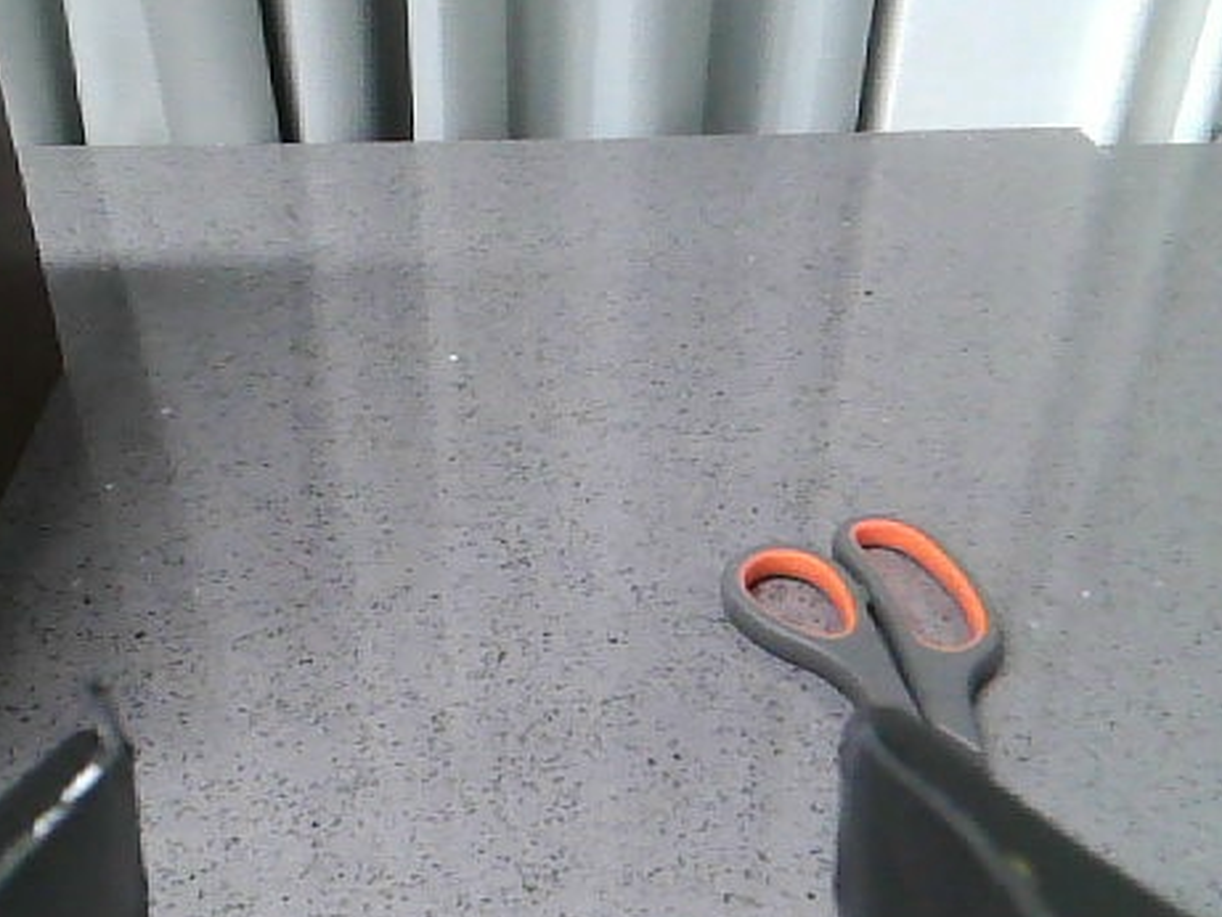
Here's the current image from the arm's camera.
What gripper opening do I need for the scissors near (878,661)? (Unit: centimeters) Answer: 8.2 centimeters
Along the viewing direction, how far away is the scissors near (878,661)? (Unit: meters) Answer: 0.376 meters
